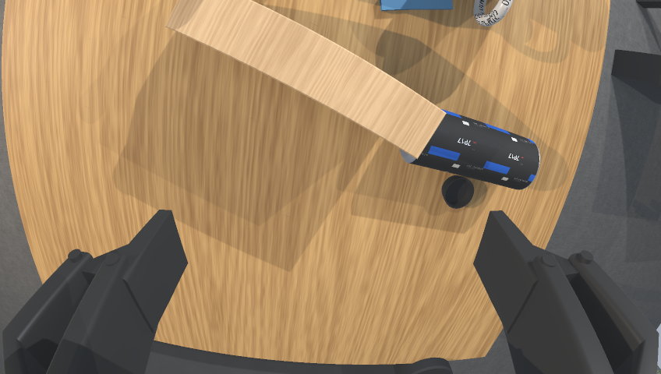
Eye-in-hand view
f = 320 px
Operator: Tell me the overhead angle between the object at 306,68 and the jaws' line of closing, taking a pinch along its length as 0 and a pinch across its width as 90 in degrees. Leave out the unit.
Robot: 30
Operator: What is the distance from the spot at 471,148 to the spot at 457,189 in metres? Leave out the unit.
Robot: 0.08
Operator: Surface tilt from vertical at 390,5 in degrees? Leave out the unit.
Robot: 89
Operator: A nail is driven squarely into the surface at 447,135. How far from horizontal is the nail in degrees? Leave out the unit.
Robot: 72
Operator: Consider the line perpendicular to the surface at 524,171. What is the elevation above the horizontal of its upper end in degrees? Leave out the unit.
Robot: 85
